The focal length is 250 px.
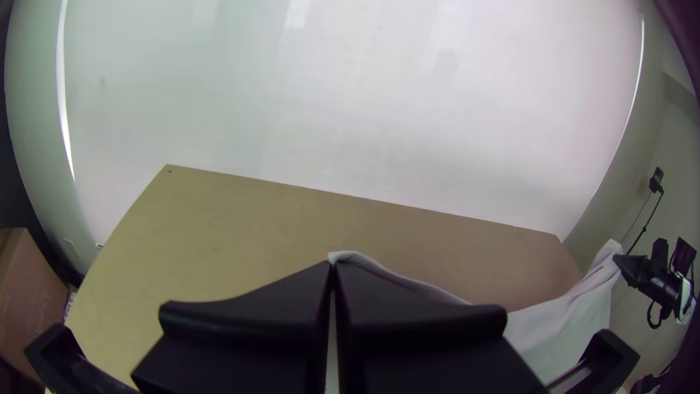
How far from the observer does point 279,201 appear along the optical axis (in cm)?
45.1

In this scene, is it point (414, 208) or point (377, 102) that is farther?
point (414, 208)

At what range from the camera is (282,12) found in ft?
1.056

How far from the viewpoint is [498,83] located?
41.0 centimetres

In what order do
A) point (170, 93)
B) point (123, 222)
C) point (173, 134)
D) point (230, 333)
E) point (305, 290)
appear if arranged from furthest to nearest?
point (173, 134) > point (170, 93) > point (123, 222) > point (305, 290) > point (230, 333)

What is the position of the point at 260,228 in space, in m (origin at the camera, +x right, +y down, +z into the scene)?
(-0.115, 0.045, 0.384)

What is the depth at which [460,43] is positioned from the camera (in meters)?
0.364

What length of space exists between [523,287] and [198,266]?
0.610 m

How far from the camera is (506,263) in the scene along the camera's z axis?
0.463 meters

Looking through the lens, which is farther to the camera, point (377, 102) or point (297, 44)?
point (377, 102)

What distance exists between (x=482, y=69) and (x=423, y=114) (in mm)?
168

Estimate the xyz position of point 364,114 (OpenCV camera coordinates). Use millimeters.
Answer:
(55, -158, 445)

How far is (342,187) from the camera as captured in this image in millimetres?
532

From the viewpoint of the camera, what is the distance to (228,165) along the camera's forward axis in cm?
47.9

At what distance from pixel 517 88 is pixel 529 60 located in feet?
0.263

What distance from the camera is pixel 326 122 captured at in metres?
0.449

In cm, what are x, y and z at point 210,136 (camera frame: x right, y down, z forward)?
(-24.1, -12.5, 43.9)

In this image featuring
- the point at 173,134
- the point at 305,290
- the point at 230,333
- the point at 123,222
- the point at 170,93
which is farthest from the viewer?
the point at 173,134

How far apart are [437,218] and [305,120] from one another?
1.151 feet

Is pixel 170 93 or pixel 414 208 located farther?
pixel 414 208

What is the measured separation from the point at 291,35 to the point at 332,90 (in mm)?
124

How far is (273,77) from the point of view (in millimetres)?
390

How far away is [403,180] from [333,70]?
0.905ft
